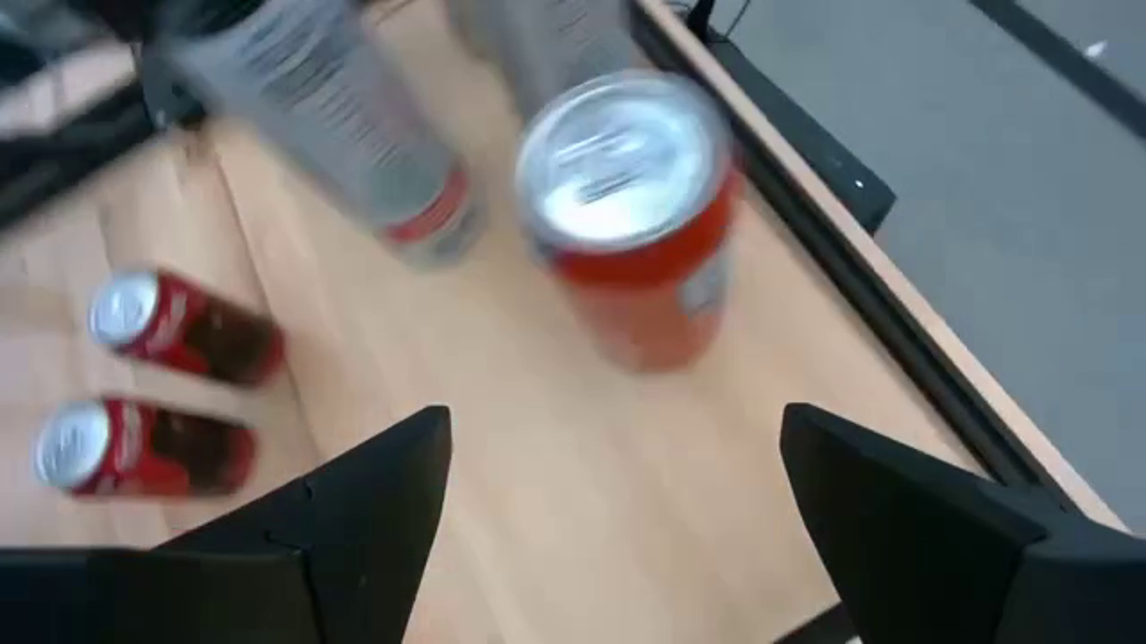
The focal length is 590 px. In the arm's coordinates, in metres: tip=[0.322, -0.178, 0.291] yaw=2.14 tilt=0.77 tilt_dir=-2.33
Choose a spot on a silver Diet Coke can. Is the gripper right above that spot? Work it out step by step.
Silver Diet Coke can: pixel (283, 63)
Spot straight below the gripper: (673, 497)
Offset right in the image ≈ -0.098 m
Offset up in the image ≈ 0.110 m
Image right, in the arm's axes = (cos(yaw), sin(yaw)) = (cos(2.14), sin(2.14)) = (-0.539, 0.842)
Image up, in the arm's axes = (-sin(yaw), cos(yaw)) = (-0.842, -0.539)
Move = offset right * image right + offset up * image up = -0.098 * (-0.539, 0.842) + 0.110 * (-0.842, -0.539) = (-0.040, -0.142) m
New position = tip + move = (0.322, -0.178) + (-0.040, -0.142) = (0.282, -0.320) m
Length of the move = sqrt((-0.040)^2 + (-0.142)^2) = 0.148 m
Lined up (within 0.02 m)? 0.148 >= 0.02, so no
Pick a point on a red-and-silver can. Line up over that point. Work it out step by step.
Red-and-silver can: pixel (133, 448)
Spot straight below the gripper: (673, 497)
Offset right in the image ≈ -0.324 m
Offset up in the image ≈ 0.035 m
Image right, in the arm's axes = (cos(yaw), sin(yaw)) = (cos(2.14), sin(2.14)) = (-0.539, 0.842)
Image up, in the arm's axes = (-sin(yaw), cos(yaw)) = (-0.842, -0.539)
Move = offset right * image right + offset up * image up = -0.324 * (-0.539, 0.842) + 0.035 * (-0.842, -0.539) = (0.145, -0.292) m
New position = tip + move = (0.322, -0.178) + (0.145, -0.292) = (0.467, -0.470) m
Length of the move = sqrt(0.145^2 + (-0.292)^2) = 0.326 m
Lined up already (within 0.02 m)? 0.326 >= 0.02, so no
